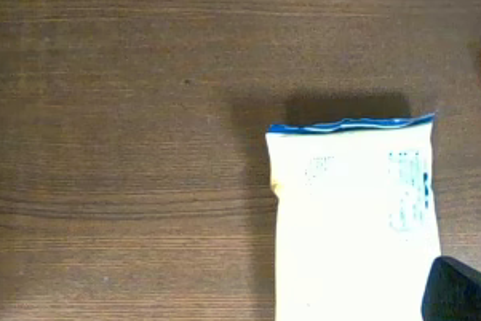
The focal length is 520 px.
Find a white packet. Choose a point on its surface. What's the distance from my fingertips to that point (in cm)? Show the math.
Where the fingertips would meet: pixel (168, 290), depth ≈ 9.5 cm
White packet: pixel (352, 166), depth ≈ 38.2 cm
Ahead = object depth - fingertip depth = 38.2 - 9.5 = 28.7 cm
Right of the fingertips ≈ 13.3 cm
Down from the fingertips ≈ 1.0 cm
Distance = √(ahead² + right² + down²) = √(28.7² + 13.3² + 1.0²) = 31.6 cm
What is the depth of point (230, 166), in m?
0.417
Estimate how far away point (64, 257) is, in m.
0.406
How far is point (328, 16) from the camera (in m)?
0.437
